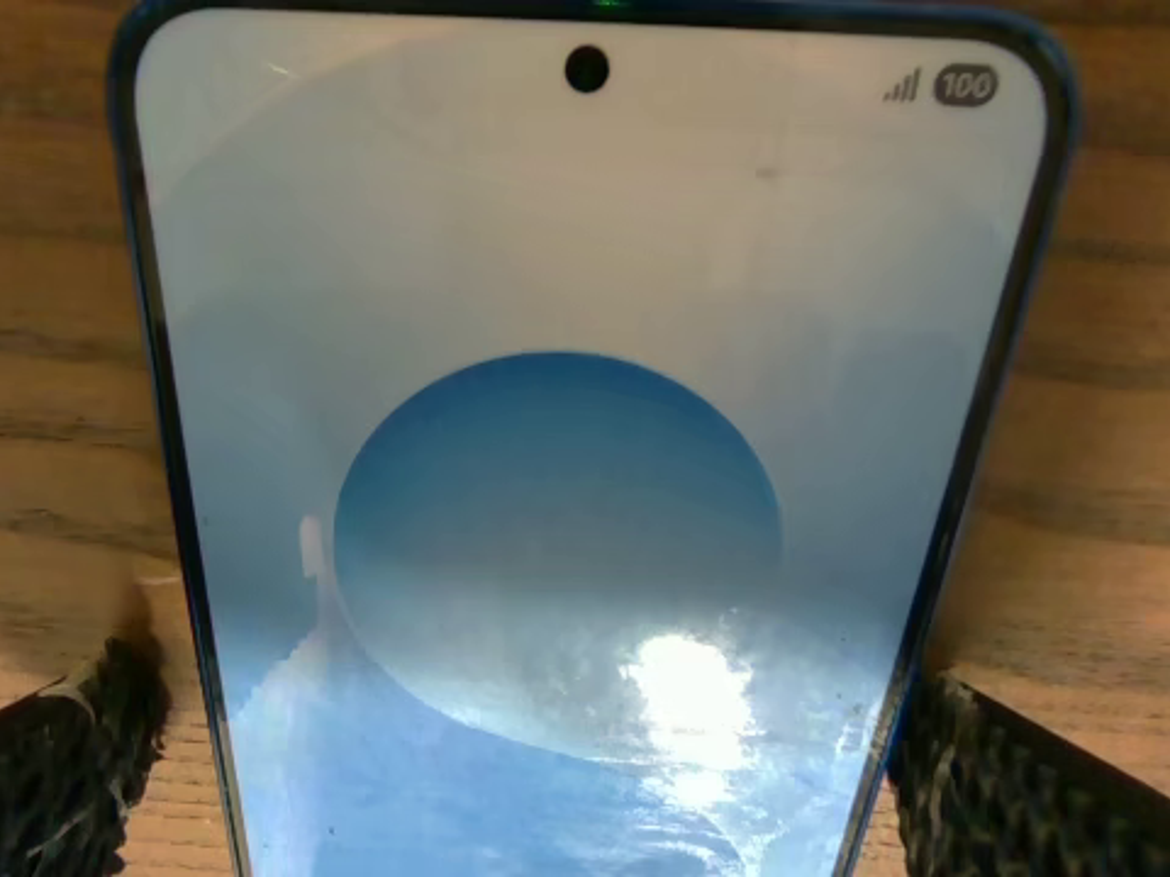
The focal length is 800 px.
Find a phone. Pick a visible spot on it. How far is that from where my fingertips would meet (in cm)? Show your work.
Where the fingertips would meet: at (519, 720), depth ≈ 9.5 cm
Phone: at (588, 257), depth ≈ 6.7 cm
Ahead = object depth − fingertip depth = 6.7 − 9.5 = -2.8 cm
Right of the fingertips ≈ 0.6 cm
Down from the fingertips ≈ -4.9 cm
Straight-line distance = √(ahead² + right² + down²) = √((-2.8)² + 0.6² + (-4.9)²) = 5.7 cm
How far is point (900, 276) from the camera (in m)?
0.07
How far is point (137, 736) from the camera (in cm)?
9.3
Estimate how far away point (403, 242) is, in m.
0.07
